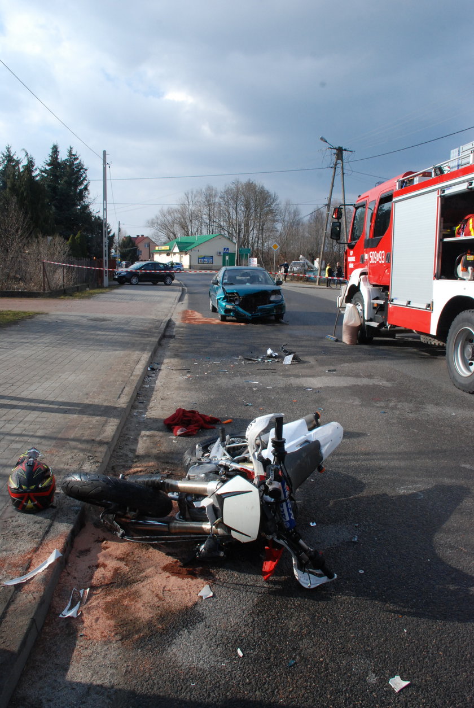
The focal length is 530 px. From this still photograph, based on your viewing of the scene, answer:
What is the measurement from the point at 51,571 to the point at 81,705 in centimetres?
88

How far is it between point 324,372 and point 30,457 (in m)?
5.95

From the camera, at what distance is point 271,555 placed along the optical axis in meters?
3.03

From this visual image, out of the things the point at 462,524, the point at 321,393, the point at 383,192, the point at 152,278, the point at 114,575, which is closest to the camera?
the point at 114,575

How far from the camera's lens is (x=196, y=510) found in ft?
11.4

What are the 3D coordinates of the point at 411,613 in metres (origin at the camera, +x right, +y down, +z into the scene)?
(0.90, 1.34, 2.73)

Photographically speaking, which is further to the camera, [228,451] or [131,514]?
[228,451]

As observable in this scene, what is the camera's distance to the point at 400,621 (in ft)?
8.75

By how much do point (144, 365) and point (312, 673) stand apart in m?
6.69

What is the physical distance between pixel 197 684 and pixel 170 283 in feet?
127

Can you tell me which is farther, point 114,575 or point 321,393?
point 321,393

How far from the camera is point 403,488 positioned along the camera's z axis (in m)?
4.23

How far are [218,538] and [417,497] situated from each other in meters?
1.79

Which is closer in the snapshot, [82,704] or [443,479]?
[82,704]

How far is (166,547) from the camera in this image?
134 inches

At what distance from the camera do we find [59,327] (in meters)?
12.6

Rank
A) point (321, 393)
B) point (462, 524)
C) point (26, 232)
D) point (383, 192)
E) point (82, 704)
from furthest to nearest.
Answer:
point (26, 232) → point (383, 192) → point (321, 393) → point (462, 524) → point (82, 704)

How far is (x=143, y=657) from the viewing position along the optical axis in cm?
242

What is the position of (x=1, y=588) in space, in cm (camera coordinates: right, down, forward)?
(-121, 121, 272)

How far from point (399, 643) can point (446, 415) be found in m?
4.24

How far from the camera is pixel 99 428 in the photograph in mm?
5266

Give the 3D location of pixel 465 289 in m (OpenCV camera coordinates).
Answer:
(3.22, -0.91, 7.43)

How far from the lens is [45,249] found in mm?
21891
